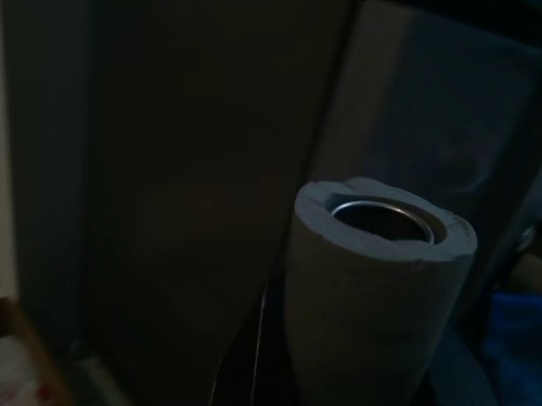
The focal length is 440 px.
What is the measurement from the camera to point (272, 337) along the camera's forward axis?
68mm

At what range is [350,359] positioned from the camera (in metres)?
0.061

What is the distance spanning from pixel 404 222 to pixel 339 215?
0.43 inches

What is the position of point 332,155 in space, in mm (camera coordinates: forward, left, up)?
(391, -55, 43)

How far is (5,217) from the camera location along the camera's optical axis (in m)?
0.782

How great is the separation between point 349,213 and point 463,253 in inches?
0.82

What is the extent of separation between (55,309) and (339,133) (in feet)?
2.515

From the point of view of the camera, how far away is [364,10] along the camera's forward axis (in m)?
0.335

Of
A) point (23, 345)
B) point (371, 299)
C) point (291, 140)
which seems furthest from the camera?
point (23, 345)

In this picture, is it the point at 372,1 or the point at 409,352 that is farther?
the point at 372,1

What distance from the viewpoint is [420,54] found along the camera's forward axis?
349 mm

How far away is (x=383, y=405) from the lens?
0.064 metres

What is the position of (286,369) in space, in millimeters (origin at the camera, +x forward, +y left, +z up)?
(66, -2, -25)

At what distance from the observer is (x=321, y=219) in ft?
0.205

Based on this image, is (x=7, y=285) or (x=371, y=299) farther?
(x=7, y=285)

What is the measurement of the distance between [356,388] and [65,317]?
99.2cm

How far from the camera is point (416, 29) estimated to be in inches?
12.88

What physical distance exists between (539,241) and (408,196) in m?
1.259

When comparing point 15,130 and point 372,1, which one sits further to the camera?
point 15,130

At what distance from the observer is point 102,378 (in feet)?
3.028

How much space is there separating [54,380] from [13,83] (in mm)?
465

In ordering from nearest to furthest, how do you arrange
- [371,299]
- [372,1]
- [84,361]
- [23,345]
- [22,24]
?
[371,299], [372,1], [22,24], [23,345], [84,361]

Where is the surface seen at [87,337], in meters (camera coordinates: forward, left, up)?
(0.960, 0.386, -0.283)
